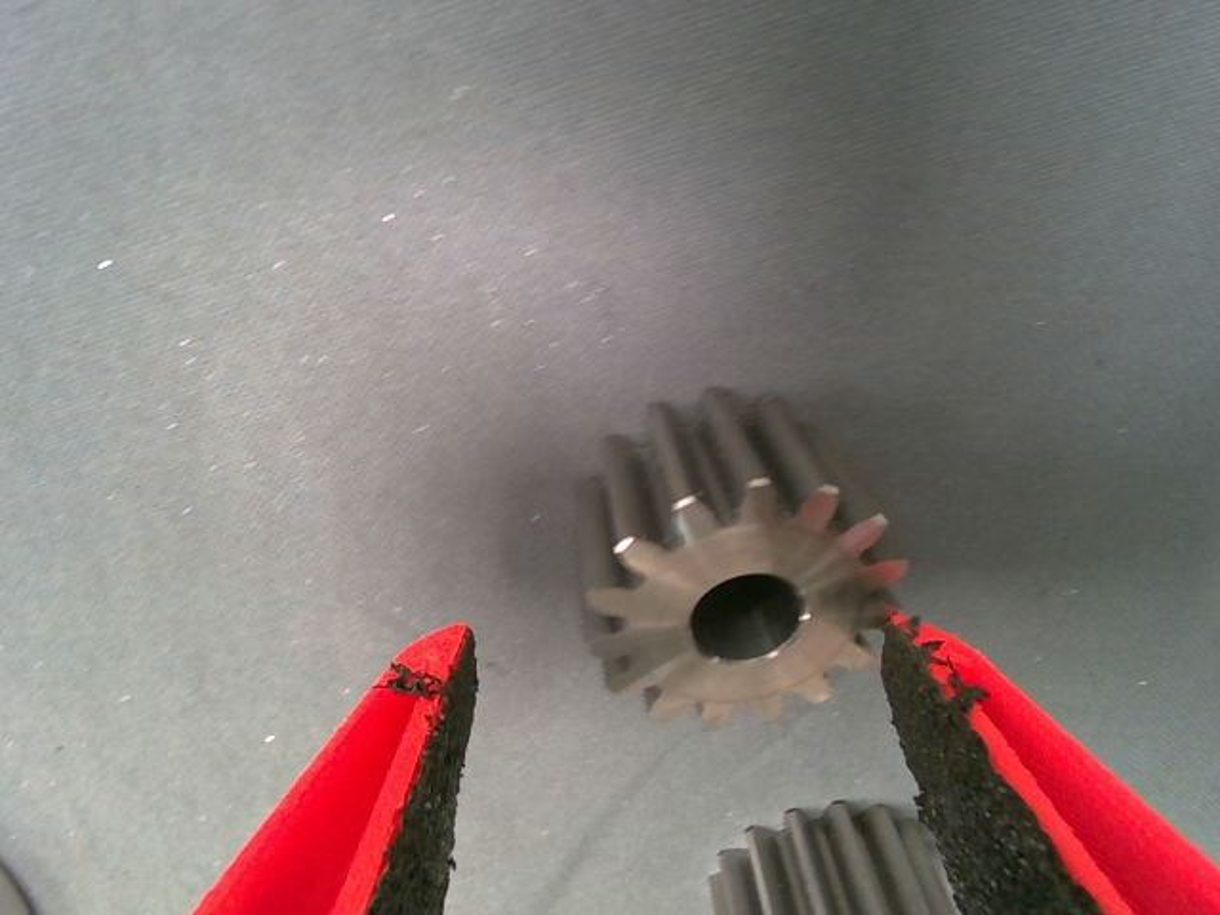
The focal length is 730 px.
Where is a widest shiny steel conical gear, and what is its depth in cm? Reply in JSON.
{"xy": [721, 515], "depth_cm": 8.6}
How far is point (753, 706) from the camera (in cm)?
10.1
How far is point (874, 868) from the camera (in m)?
0.155
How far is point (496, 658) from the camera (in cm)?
13.0
